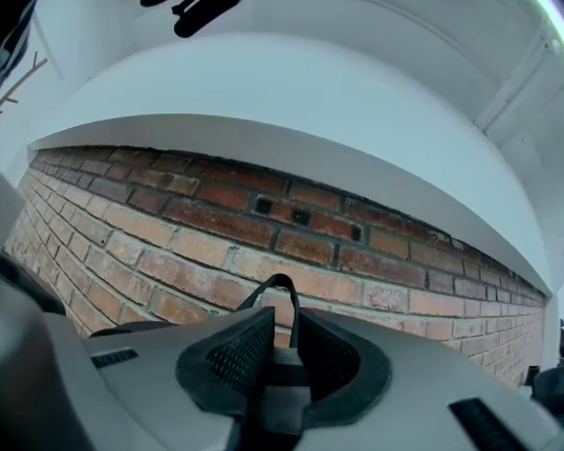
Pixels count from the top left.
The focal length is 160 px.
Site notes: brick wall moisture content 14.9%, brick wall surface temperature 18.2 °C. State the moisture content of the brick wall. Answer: The brick wall's moisture content is 14.9%.
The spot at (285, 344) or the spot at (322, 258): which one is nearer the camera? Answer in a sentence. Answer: The spot at (285, 344) is closer.
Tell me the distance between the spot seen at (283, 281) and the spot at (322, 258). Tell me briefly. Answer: Best guess: 3.2 inches.
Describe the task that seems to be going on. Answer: The task isn't clear, though the gripper may be reaching for or handling a dark looped item in front of a brick wall.
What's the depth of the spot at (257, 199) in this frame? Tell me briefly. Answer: 12.7 inches.
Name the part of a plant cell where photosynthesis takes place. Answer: Photosynthesis takes place in the chloroplasts.
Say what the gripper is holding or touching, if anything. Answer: The black gripper jaws seem to be at or near a thin, dark, looped item, but it isn't clear whether they are holding it.
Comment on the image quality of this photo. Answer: The photo has strong wide-angle distortion and a cool tint, with the bricks fairly clear but the nearest parts at the edges blurry.
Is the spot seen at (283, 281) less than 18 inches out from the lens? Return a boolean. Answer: True
